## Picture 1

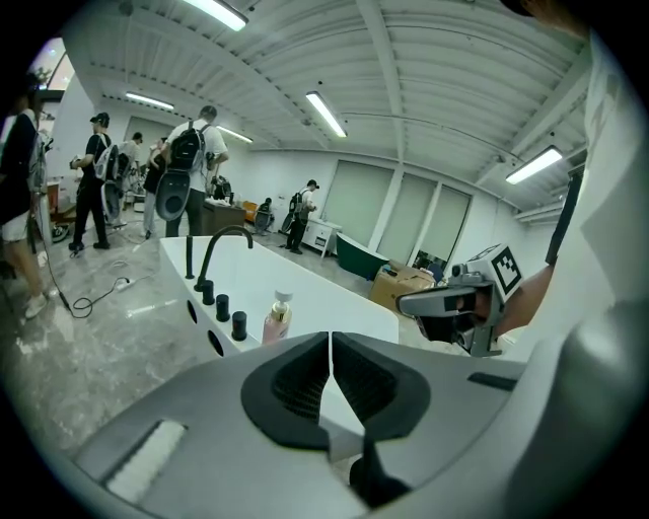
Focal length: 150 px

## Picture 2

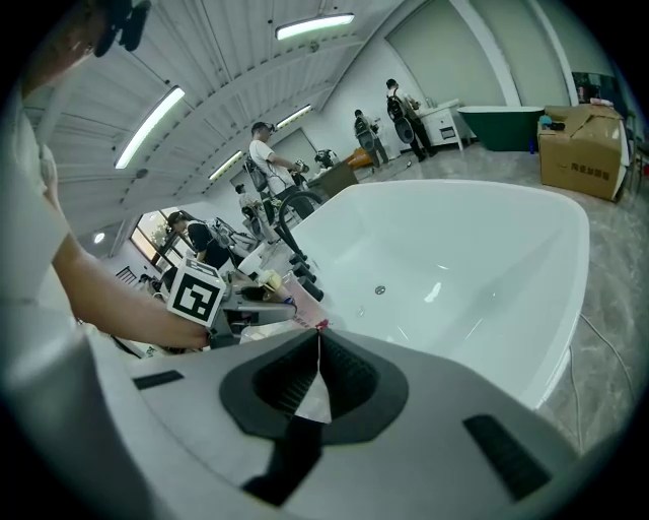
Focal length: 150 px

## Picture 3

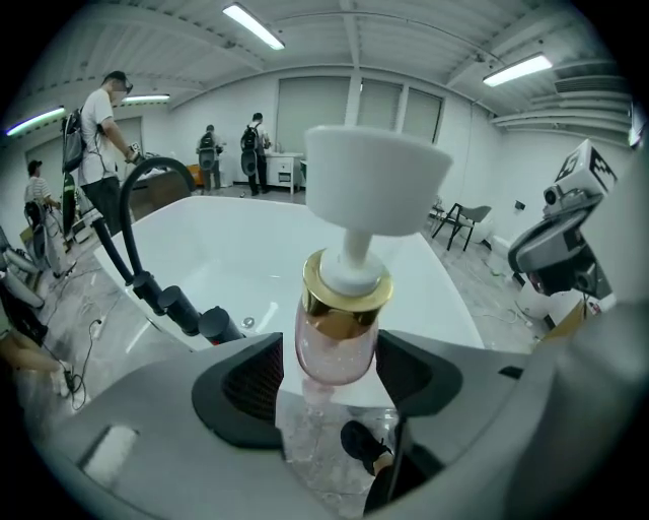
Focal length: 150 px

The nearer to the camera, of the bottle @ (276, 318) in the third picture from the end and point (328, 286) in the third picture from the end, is the bottle @ (276, 318) in the third picture from the end.
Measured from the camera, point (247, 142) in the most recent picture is 7 feet away.
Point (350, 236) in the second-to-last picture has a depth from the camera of 4 feet.
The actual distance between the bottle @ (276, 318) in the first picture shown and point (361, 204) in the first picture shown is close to 13 feet.
